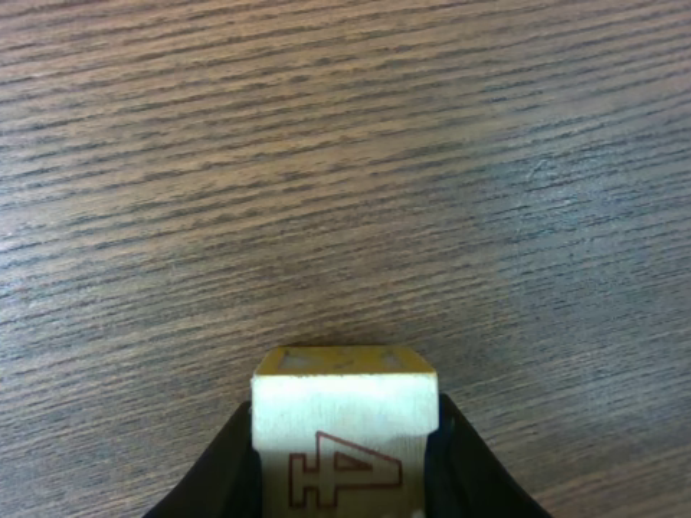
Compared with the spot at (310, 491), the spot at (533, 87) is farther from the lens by 3.5 centimeters.
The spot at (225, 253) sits 9.9 centimeters from the camera.
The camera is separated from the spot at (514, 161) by 10.8 centimeters.
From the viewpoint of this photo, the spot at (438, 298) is 10.8 centimeters away.
